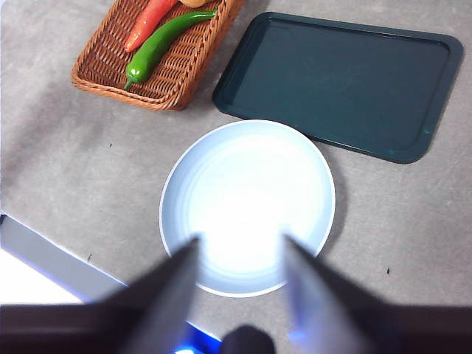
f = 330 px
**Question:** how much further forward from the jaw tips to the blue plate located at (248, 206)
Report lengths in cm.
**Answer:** 23.7

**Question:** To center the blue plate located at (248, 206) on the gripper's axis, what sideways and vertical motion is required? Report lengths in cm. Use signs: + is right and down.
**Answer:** (0.7, 9.8)

